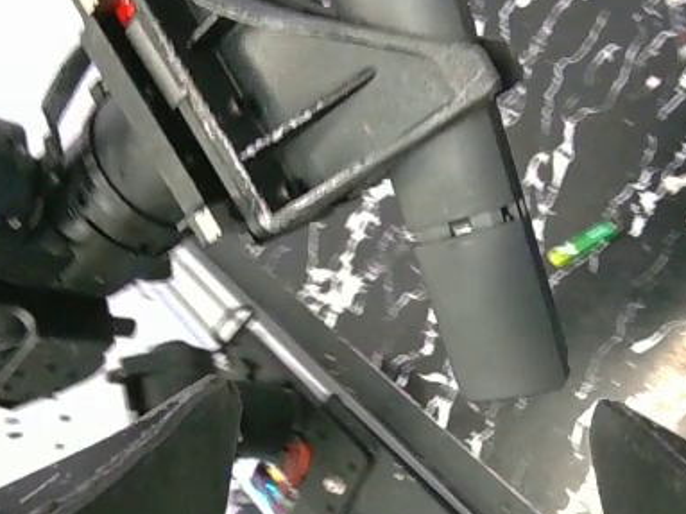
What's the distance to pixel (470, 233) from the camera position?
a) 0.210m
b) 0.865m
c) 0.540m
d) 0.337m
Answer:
a
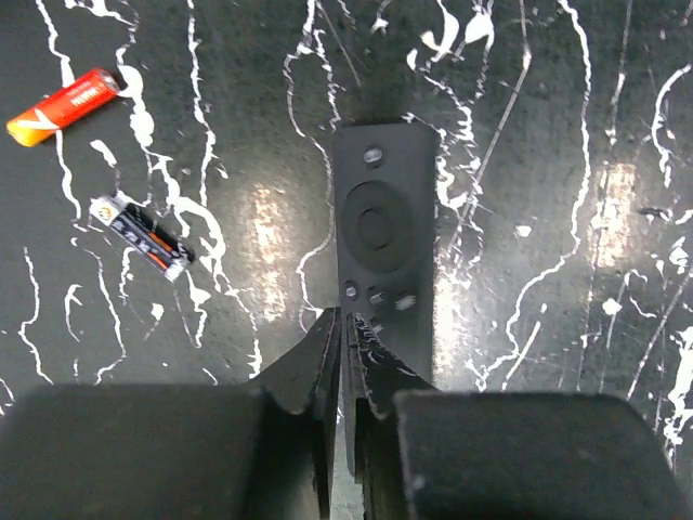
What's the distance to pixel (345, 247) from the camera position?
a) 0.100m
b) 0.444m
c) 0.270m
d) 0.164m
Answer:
d
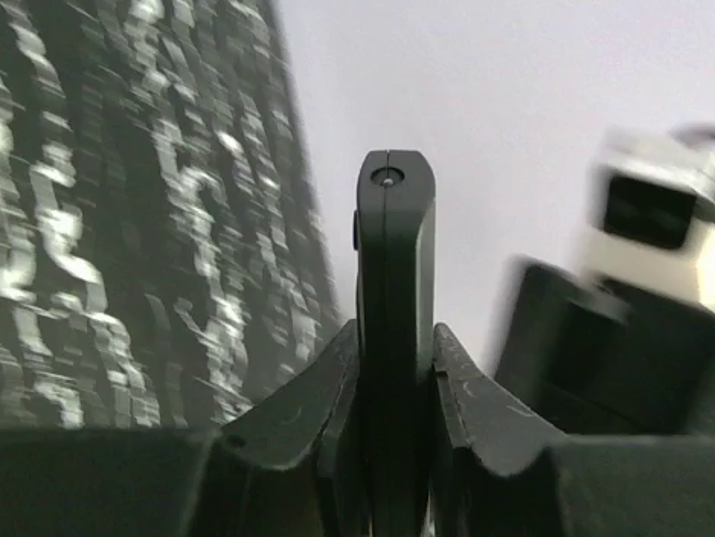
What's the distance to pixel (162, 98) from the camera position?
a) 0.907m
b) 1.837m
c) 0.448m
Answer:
c
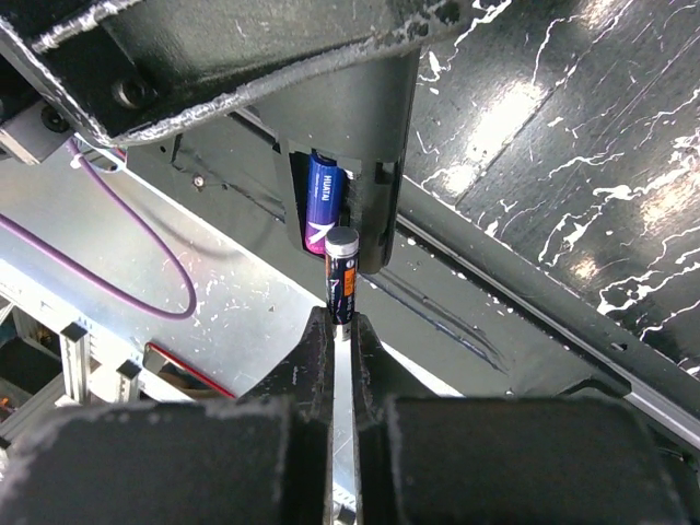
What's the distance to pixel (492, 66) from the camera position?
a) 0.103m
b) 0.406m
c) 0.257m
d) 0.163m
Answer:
c
